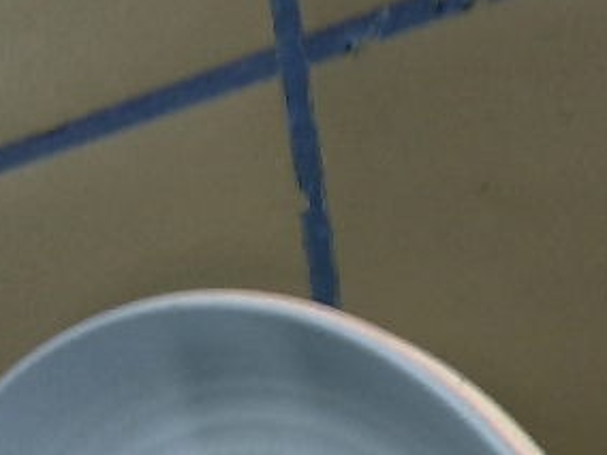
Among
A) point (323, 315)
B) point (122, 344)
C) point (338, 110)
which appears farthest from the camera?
point (338, 110)

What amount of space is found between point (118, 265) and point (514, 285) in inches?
5.35

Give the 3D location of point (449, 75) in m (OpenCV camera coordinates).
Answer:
(0.042, -0.043, 0.283)

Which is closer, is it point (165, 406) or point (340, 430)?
point (340, 430)

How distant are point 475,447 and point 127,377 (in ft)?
0.339

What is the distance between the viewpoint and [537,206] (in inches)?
10.39

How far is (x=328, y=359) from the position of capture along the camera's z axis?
25.4 cm

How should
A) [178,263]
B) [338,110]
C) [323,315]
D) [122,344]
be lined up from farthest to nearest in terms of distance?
1. [178,263]
2. [338,110]
3. [122,344]
4. [323,315]

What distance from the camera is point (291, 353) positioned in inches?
10.24

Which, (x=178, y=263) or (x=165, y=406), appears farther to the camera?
(x=178, y=263)

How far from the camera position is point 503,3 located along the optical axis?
0.914ft

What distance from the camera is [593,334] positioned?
0.250 metres

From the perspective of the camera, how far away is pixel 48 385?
28.5 cm

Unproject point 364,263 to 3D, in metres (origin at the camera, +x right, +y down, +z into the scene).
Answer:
(0.018, 0.011, 0.288)

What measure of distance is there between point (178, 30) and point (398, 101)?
85 millimetres

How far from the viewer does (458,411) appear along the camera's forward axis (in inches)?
9.18

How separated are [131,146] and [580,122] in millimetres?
151

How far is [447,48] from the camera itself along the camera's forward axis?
28.5cm

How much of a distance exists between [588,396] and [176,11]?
0.184 m

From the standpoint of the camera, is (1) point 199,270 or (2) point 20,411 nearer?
(2) point 20,411

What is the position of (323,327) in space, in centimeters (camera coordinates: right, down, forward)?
(0.5, 2.5, 24.9)

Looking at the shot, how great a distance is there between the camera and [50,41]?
36.5cm
